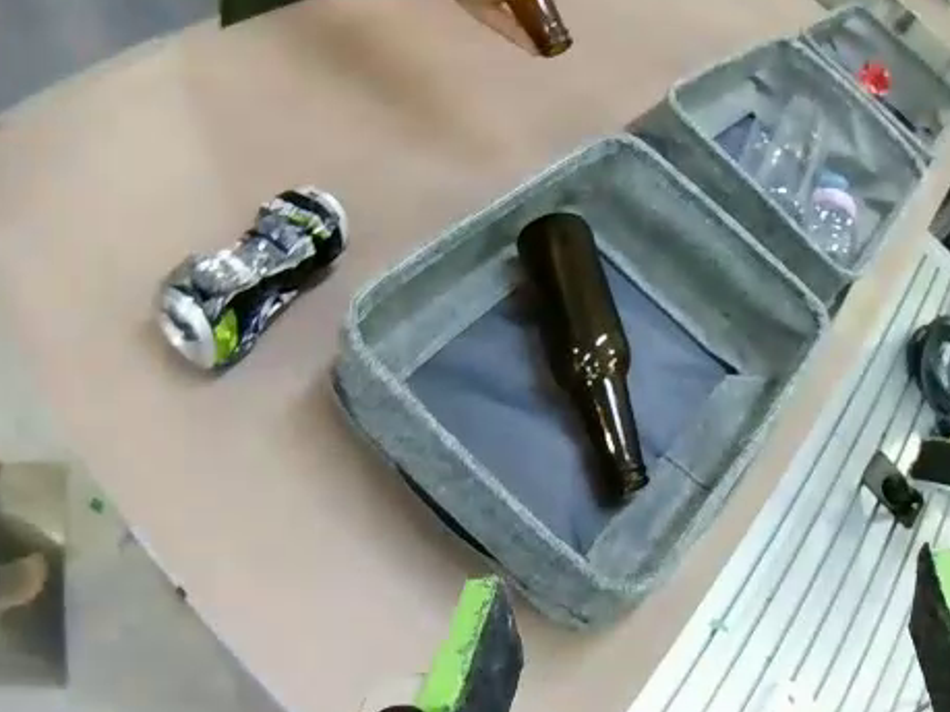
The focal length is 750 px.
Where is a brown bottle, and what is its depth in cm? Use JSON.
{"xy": [588, 348], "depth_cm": 47.8}
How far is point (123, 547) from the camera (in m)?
1.061
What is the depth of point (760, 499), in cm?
53.1
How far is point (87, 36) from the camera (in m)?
1.625
